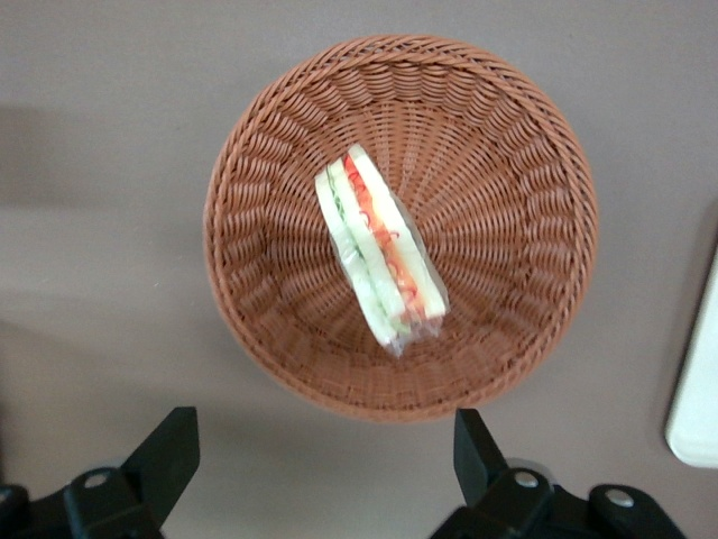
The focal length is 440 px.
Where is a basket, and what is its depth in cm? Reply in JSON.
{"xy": [270, 326], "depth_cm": 36.8}
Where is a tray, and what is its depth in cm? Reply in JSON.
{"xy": [701, 405], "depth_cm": 41.0}
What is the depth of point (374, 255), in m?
0.281
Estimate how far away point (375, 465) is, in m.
0.440
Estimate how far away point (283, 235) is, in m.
0.370
